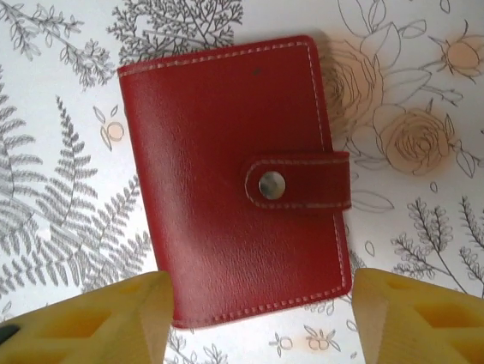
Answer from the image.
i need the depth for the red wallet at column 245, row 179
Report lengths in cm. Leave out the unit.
12.2

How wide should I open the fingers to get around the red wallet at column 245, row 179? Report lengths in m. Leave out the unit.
0.079

